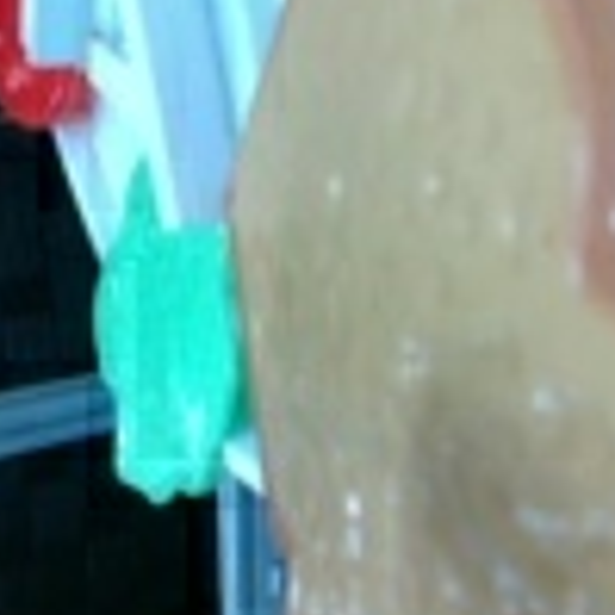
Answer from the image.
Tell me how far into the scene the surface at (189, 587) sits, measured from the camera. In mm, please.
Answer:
830
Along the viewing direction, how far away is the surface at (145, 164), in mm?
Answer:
200
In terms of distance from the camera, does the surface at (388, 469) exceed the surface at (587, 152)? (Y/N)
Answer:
Y
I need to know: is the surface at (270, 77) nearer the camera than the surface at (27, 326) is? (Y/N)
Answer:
Y
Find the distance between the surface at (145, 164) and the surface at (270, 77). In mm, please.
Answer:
98
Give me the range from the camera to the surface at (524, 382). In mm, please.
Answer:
56
